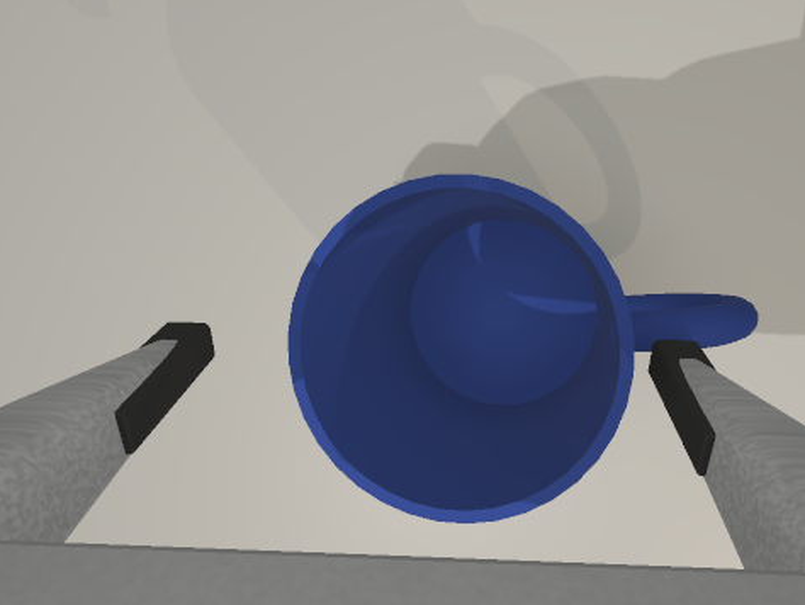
How far is the mug beyond where the jaws currently end, along the gripper axis, in inches?
3.3 inches
Need depth of the spot at (629, 34) from the camera. [inches]
8.4 inches
To aim at the spot at (771, 14), where should the TCP go, across and up or down, in inches?
right 4.5 inches, up 2.8 inches
does the gripper need to shift left to line up with the spot at (766, 243)
no
how far ahead of the gripper tips is the spot at (771, 14) along its axis
[inches]
4.6 inches
